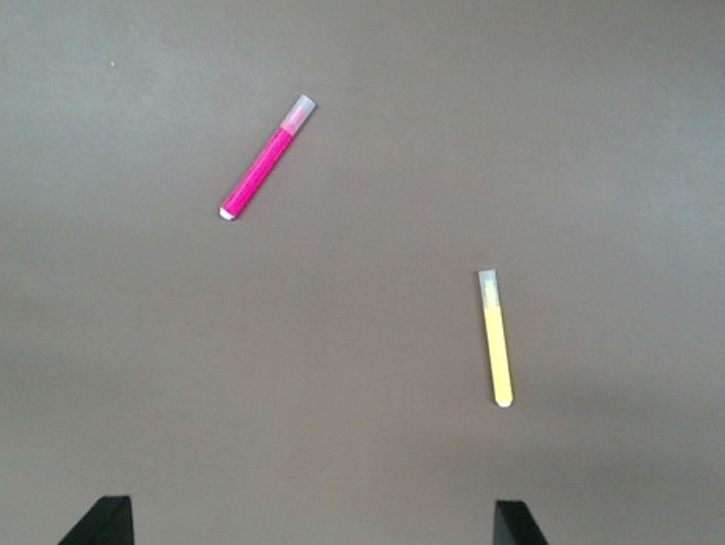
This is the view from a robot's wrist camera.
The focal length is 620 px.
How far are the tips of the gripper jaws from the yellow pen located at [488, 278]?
17.2 inches.
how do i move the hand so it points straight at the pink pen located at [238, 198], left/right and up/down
That's 3.8 inches left and 3.9 inches up.
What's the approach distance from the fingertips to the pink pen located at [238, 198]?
The pink pen located at [238, 198] is 16.3 inches ahead.
